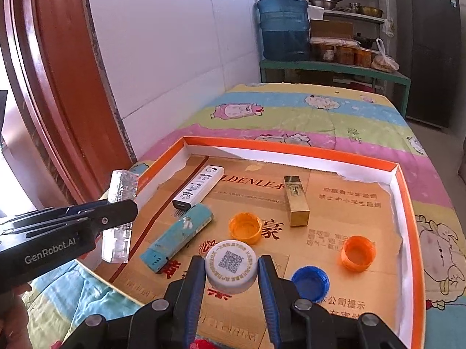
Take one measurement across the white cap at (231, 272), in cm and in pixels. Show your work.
Physical span ≈ 3.1 cm
Edges: (231, 240), (231, 294)
Span in the image = 294 − 240 = 54 px
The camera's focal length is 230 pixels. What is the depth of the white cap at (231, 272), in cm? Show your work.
Depth = focal length × physical span ÷ span in the image = 230 × 3.1 ÷ 54 = 13.2 cm
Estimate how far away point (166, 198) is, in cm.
26.3
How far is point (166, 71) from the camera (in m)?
0.390
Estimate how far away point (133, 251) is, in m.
0.214
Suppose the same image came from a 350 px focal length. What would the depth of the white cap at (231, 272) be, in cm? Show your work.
Depth = focal length × physical span ÷ span in the image = 350 × 3.1 ÷ 54 = 20.1 cm
